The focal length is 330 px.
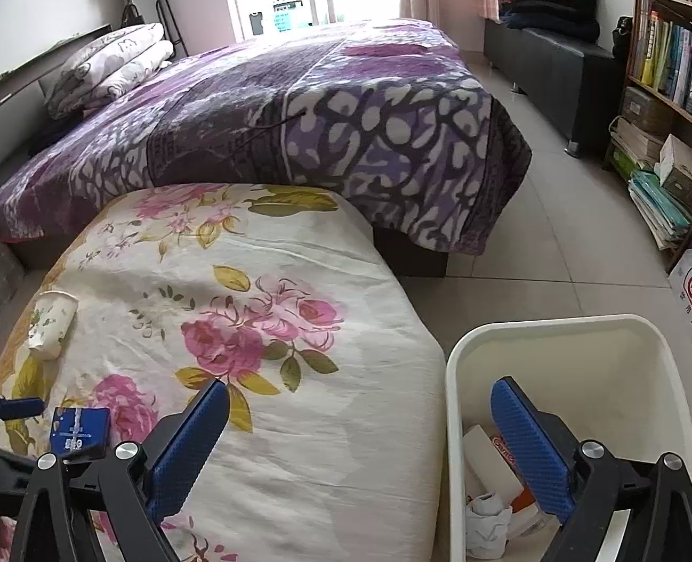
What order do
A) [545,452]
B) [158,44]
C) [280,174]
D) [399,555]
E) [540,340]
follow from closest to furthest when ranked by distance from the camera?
[545,452] < [399,555] < [540,340] < [280,174] < [158,44]

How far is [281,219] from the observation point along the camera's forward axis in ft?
1.182

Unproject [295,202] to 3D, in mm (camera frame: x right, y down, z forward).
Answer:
(-61, -94, 383)

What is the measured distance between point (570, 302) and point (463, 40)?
2.103 metres

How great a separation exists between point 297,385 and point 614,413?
331 millimetres

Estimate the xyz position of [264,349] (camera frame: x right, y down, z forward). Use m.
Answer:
(-0.065, 0.053, 0.250)

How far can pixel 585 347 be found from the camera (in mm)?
231

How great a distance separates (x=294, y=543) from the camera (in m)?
0.155

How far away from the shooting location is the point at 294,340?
0.825 ft

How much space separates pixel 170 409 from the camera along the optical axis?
0.225 metres

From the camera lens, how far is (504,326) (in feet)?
0.757

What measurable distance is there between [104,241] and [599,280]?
0.915 metres

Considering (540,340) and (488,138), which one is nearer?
(540,340)

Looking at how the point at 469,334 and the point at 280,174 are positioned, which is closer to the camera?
the point at 469,334

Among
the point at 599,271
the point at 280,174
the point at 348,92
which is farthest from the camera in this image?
the point at 599,271

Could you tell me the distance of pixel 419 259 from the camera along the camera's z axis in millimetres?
588

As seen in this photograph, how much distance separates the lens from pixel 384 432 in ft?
0.650

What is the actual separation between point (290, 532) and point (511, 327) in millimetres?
216

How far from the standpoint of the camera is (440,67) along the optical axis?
435mm

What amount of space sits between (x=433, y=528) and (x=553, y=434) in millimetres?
140

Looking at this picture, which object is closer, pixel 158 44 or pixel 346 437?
pixel 346 437

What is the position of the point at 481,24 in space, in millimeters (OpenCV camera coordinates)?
(884, -1759, 1576)

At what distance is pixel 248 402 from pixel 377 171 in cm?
31.6
